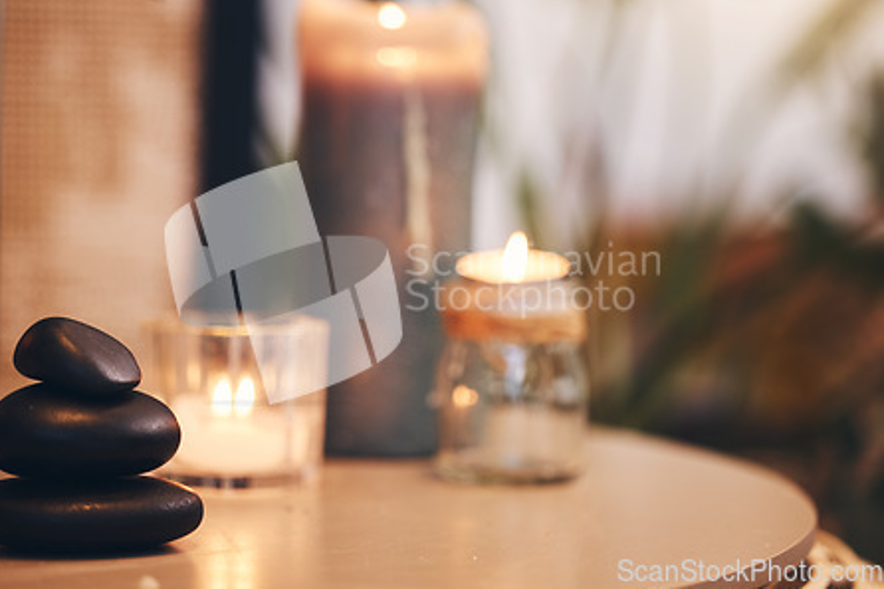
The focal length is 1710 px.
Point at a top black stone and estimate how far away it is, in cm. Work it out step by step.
Position in the image: (76, 357)
Edges: (18, 342), (139, 375)
Size in pixels = √((139 - 18)² + (375 - 342)²) = 125 px
Physical size ≈ 3.9 cm
Depth = focal length · physical size / size in pixels = 1710 · 3.9 / 125 = 53.4 cm
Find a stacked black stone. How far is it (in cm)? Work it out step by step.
Position in the image: (80, 451)
Edges: (54, 318), (98, 552)
Size in pixels = √((98 - 54)² + (552 - 318)²) = 238 px
Physical size ≈ 7.4 cm
Depth = focal length · physical size / size in pixels = 1710 · 7.4 / 238 = 53.2 cm
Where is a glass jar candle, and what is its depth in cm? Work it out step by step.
Position in the image: (512, 369)
Edges: (510, 482), (516, 235)
Size in pixels = √((516 - 510)² + (482 - 235)²) = 247 px
Physical size ≈ 10.2 cm
Depth = focal length · physical size / size in pixels = 1710 · 10.2 / 247 = 70.6 cm
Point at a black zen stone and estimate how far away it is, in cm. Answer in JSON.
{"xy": [82, 514], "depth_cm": 52.3}
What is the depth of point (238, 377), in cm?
65.3
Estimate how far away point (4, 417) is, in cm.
53.2
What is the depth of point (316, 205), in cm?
73.0
